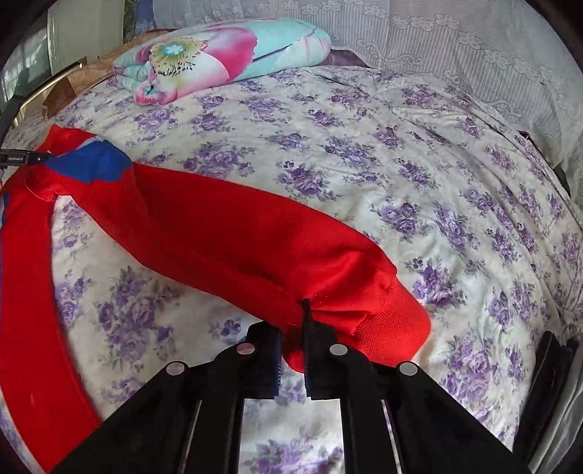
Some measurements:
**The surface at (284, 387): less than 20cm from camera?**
yes

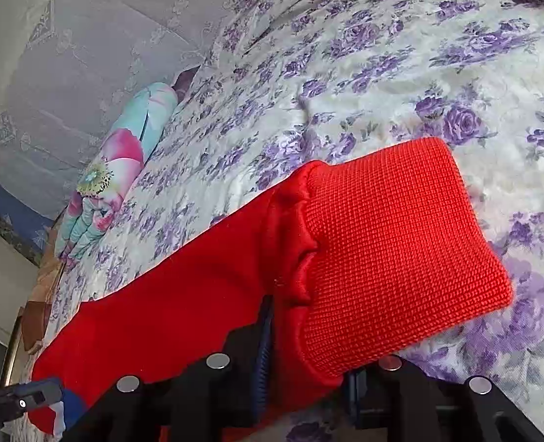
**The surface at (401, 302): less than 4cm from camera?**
no

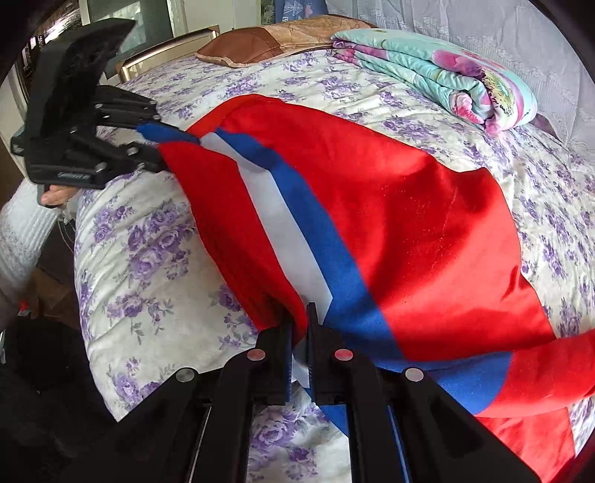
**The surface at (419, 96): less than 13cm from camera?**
no

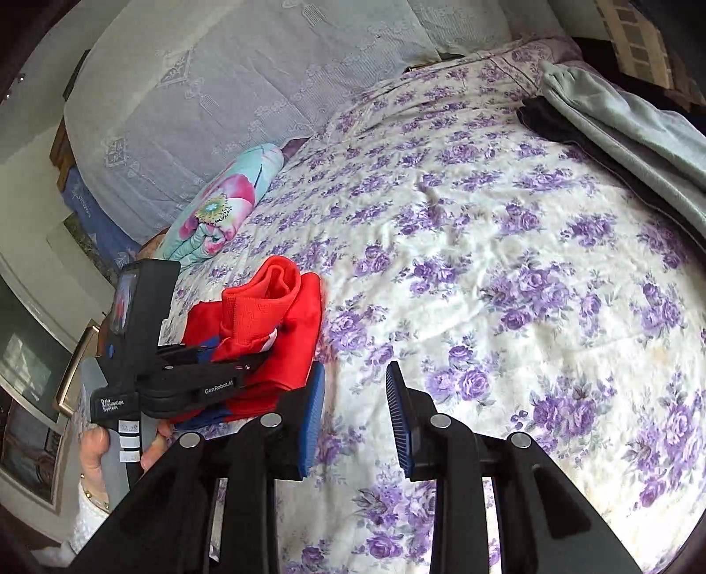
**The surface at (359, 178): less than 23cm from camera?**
no

